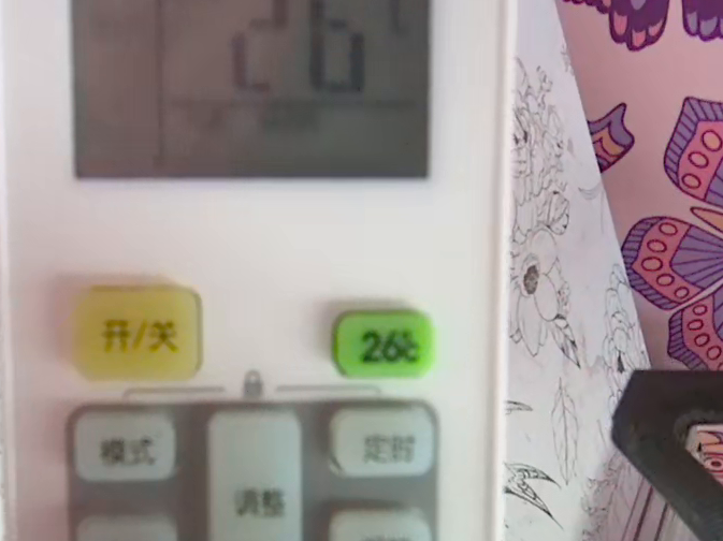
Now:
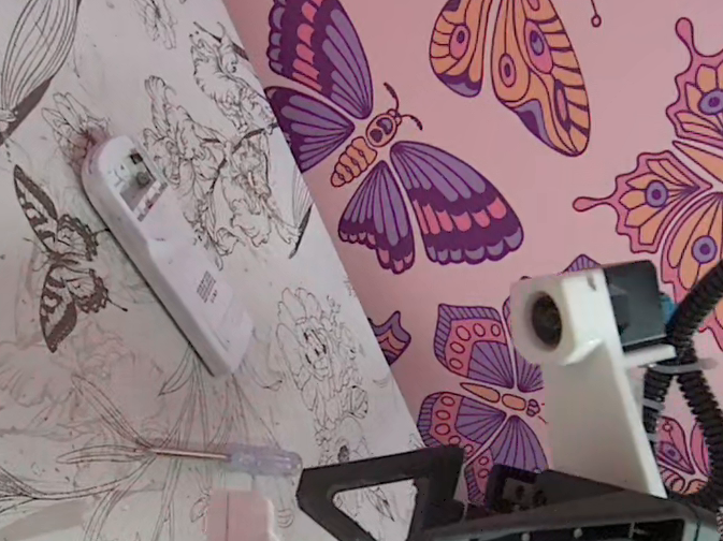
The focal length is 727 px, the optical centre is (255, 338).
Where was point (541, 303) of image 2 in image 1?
moved
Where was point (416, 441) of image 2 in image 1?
[616, 273]
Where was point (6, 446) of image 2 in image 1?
hidden
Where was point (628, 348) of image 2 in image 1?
moved
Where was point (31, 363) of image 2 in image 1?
hidden
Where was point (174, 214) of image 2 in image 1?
out of view
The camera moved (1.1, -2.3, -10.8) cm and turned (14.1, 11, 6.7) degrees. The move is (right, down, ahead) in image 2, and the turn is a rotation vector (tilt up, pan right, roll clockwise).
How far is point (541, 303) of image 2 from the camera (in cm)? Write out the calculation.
Same point in image 1: it moved, so can't triangulate
Estimated depth ≈ 28.4 cm
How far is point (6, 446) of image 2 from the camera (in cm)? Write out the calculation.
Same point in image 1: hidden, so can't triangulate
Estimated depth ≈ 30.5 cm
